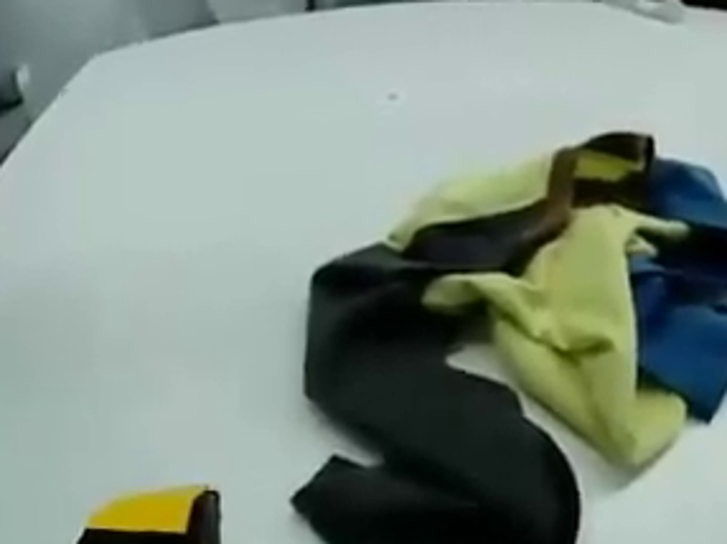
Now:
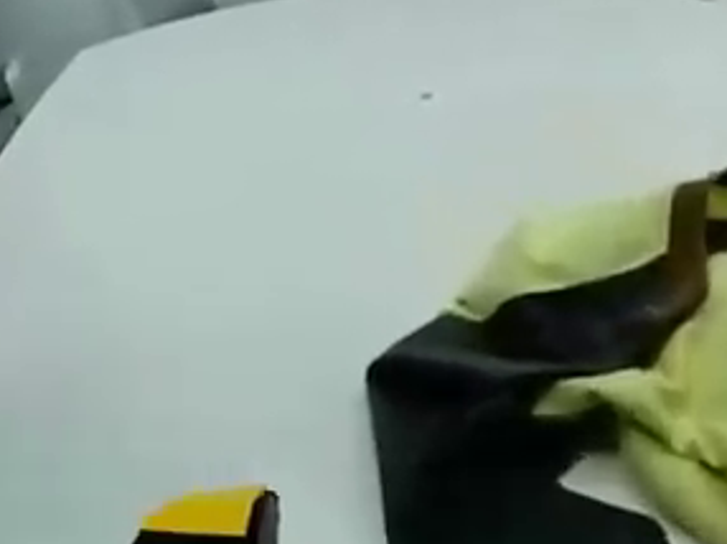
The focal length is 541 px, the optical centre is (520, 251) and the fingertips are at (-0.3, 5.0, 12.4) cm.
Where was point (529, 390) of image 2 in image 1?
[420, 281]
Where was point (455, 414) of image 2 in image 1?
[362, 294]
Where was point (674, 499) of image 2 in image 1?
[529, 373]
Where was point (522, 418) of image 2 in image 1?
[415, 304]
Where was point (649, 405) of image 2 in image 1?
[514, 301]
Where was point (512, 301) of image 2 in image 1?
[424, 229]
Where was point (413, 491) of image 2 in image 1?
[328, 349]
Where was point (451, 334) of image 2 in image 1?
[375, 252]
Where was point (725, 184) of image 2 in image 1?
[601, 149]
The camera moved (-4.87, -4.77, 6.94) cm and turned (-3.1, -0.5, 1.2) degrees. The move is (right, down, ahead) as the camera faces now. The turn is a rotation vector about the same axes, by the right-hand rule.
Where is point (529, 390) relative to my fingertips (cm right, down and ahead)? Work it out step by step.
Same point in image 1: (420, 281)
Lens distortion: small
Without the rotation = (420, 281) rotated by (3.1, 0.5, -1.2) degrees = (425, 254)
Parallax in y = 254 - 390 = -136 px
Pixels from centre = 254 - 251 = 3 px
Depth = (focal length * move down - pixels from centre * move ahead) / parallax = (541 * (-4.77) - 3 * 6.94) / (-136) = (-2580.57 - 20.82) / (-136) = -2601.39 / (-136) = 19.1 cm
Right of the camera = (x - centre x) * depth / focal length = (529 - 520) * 19.1 / 541 = 0.3 cm
Down from the camera = (y - centre y) * depth / focal length = (390 - 251) * 19.1 / 541 = 4.9 cm
From the fingertips = (right, down, depth) - fingertips = (0.3, 4.9, 19.1) - (-0.3, 5.0, 12.4) = (0.6, -0.1, 6.7) cm
Is that point where the fingertips would close? no
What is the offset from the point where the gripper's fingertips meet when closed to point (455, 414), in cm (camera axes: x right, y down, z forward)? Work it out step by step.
Same point in image 1: (362, 294)
Lens distortion: small
Without the rotation = (362, 294) rotated by (3.1, 0.5, -1.2) degrees = (368, 268)
Parallax in y = 268 - 414 = -146 px
Pixels from centre = 268 - 251 = 17 px
Depth = (focal length * move down - pixels from centre * move ahead) / parallax = (541 * (-4.77) - 17 * 6.94) / (-146) = (-2580.57 - 117.98) / (-146) = -2698.55 / (-146) = 18.5 cm
Right of the camera: about -2.3 cm
Down from the camera: about 5.8 cm
From the fingertips = (right, down, depth) - fingertips = (-2.3, 5.8, 18.5) - (-0.3, 5.0, 12.4) = (-2.0, 0.8, 6.1) cm
Is that point where the fingertips would close? no
